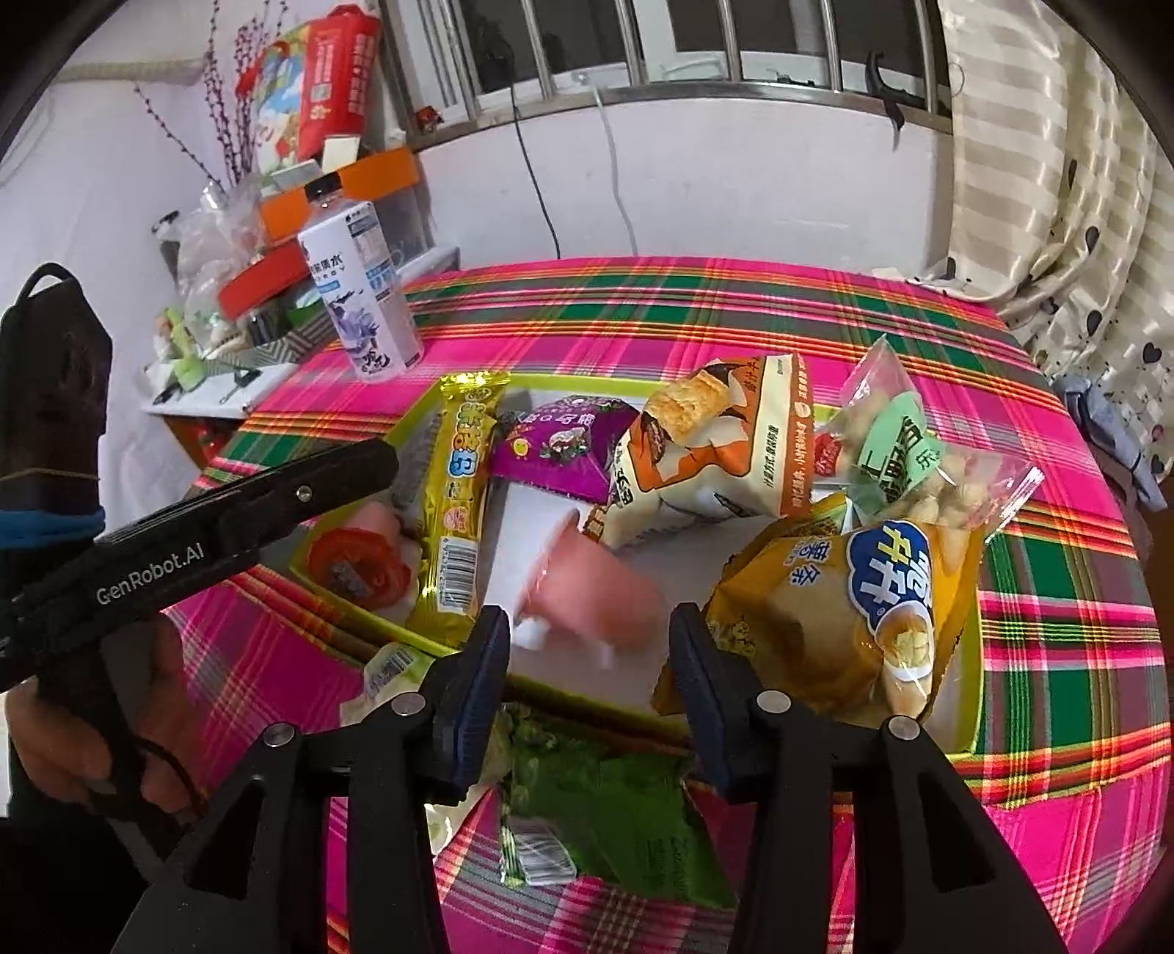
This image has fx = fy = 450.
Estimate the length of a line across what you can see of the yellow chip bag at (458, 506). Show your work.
Real span ≈ 2.6 cm
Opposite edges: (424, 502), (483, 510)
Apparent span = √((483 − 424)² + (510 − 502)²) = 60 px
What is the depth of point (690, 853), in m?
0.087
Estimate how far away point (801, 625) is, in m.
0.101
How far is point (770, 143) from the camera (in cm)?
43.1
